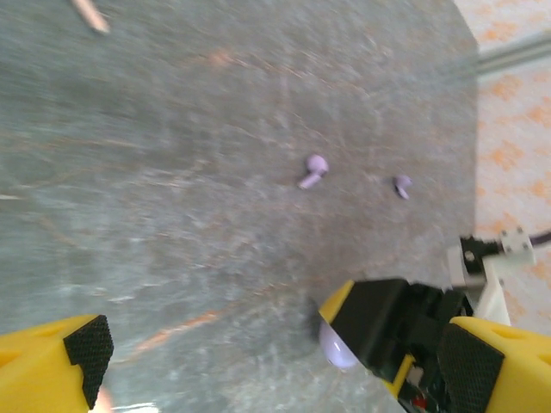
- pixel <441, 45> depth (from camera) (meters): 0.515
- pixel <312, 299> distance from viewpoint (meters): 0.282
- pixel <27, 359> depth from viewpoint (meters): 0.066
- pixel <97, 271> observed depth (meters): 0.169
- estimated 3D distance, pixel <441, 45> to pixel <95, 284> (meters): 0.569
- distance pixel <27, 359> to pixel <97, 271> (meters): 0.110
